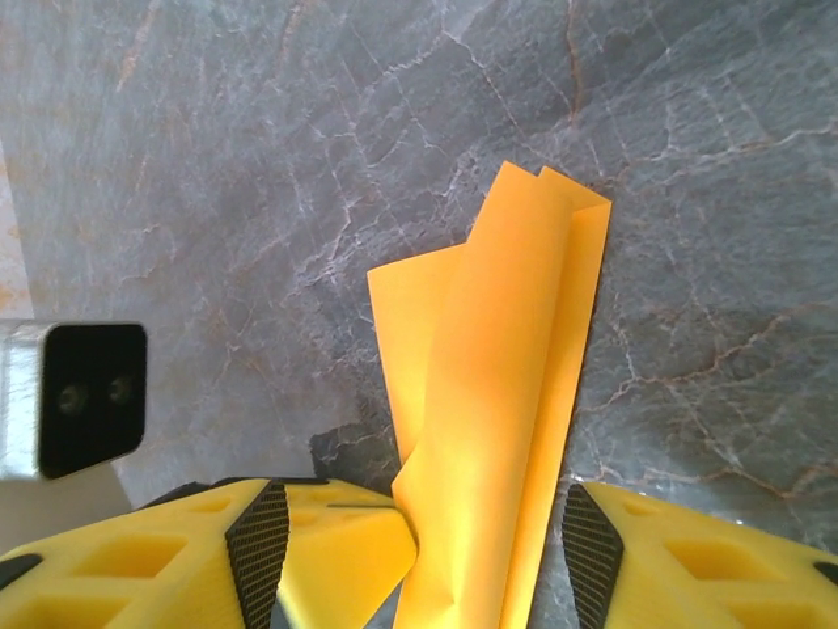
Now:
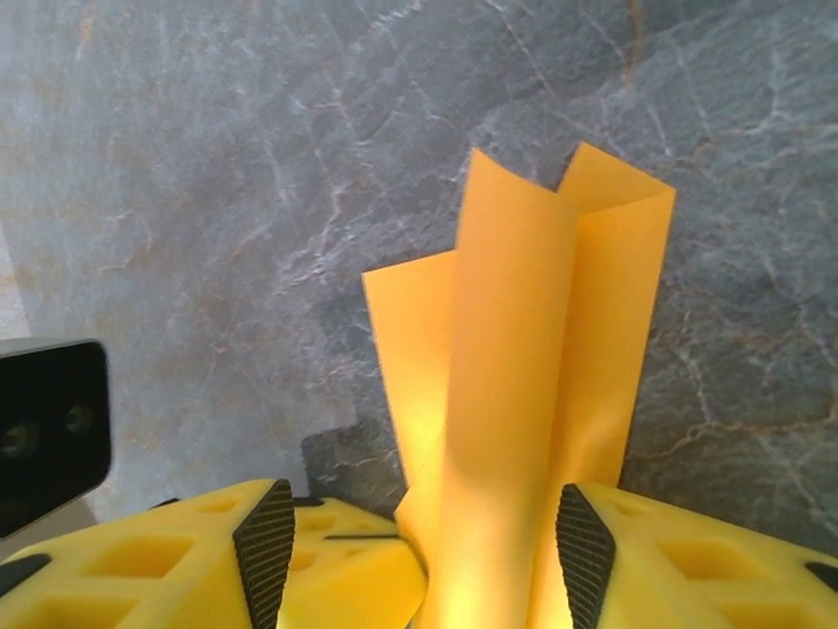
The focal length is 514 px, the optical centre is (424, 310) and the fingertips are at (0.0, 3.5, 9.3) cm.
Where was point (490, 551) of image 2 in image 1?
[478, 510]
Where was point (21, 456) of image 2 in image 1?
[72, 414]
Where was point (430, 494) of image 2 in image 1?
[419, 460]
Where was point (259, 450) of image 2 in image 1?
[267, 437]
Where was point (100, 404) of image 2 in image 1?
[139, 378]
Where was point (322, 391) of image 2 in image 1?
[329, 378]
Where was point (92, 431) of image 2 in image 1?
[130, 402]
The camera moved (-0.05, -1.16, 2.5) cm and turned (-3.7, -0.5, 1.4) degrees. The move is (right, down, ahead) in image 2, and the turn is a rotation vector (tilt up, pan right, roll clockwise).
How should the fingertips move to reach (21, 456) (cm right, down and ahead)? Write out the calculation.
Same point in image 1: (72, 414)
Lens distortion: small
With the camera's turn undone = (72, 414) rotated by (3.7, 0.5, -1.4) degrees = (85, 388)
Parallax in y = 388 − 456 = -68 px
Pixels from centre = 388 − 310 = 78 px
Depth = (focal length × move down − pixels from centre × move ahead) / parallax = (514 × (-1.16) − 78 × 2.5) / (-68) = (-596.24 − 195) / (-68) = -791.24 / (-68) = 11.6 cm
Right of the camera = (x − centre x) × depth / focal length = (21 − 424) × 11.6 / 514 = -9.1 cm
Down from the camera = (y − centre y) × depth / focal length = (456 − 310) × 11.6 / 514 = 3.3 cm
From the fingertips = (right, down, depth) − fingertips = (-9.1, 3.3, 11.6) − (0.0, 3.5, 9.3) = (-9.1, -0.2, 2.3) cm
If I closed now, would that point be between the fingertips? no
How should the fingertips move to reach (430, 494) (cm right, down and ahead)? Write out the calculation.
Same point in image 1: (419, 460)
Lens distortion: small
With the camera's turn undone = (419, 460) rotated by (3.7, 0.5, -1.4) degrees = (427, 425)
Parallax in y = 425 − 494 = -69 px
Pixels from centre = 425 − 310 = 115 px
Depth = (focal length × move down − pixels from centre × move ahead) / parallax = (514 × (-1.16) − 115 × 2.5) / (-69) = (-596.24 − 287.5) / (-69) = -883.74 / (-69) = 12.8 cm
Right of the camera = (x − centre x) × depth / focal length = (430 − 424) × 12.8 / 514 = 0.1 cm
Down from the camera = (y − centre y) × depth / focal length = (494 − 310) × 12.8 / 514 = 4.6 cm
From the fingertips = (right, down, depth) − fingertips = (0.1, 4.6, 12.8) − (0.0, 3.5, 9.3) = (0.1, 1.1, 3.5) cm
If I closed now, would that point be between the fingertips? no
